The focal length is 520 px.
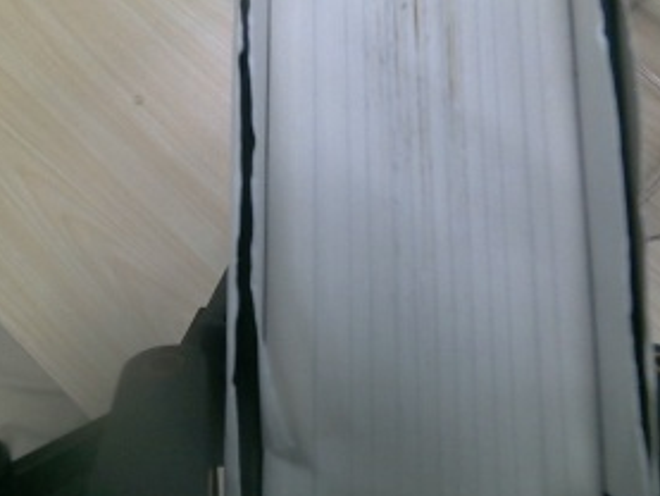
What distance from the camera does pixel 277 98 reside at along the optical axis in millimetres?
65

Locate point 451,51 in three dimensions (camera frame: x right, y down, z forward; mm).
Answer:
(15, -25, 65)

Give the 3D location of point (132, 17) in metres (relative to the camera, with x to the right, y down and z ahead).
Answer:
(-0.122, -0.142, 0.319)

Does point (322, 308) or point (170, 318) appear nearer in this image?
point (322, 308)

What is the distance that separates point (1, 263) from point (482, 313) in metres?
0.326

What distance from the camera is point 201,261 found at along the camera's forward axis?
11.77 inches

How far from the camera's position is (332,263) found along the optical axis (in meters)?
0.064

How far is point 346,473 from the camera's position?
0.205ft

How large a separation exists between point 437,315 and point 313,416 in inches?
0.76

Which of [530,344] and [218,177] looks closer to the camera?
[530,344]

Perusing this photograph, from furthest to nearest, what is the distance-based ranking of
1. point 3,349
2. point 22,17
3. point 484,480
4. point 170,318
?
point 3,349 > point 22,17 > point 170,318 > point 484,480

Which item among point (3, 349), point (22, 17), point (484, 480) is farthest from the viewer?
point (3, 349)

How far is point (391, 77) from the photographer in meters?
0.065

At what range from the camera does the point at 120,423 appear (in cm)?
6.4

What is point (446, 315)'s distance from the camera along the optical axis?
63 millimetres

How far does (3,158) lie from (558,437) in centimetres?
35.0

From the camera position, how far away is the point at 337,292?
0.209 ft

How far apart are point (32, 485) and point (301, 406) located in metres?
0.033

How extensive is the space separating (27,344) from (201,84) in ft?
0.602

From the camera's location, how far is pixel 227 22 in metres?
0.314

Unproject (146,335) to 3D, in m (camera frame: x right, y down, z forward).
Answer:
(-0.105, 0.050, 0.297)

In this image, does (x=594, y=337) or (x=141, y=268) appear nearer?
(x=594, y=337)
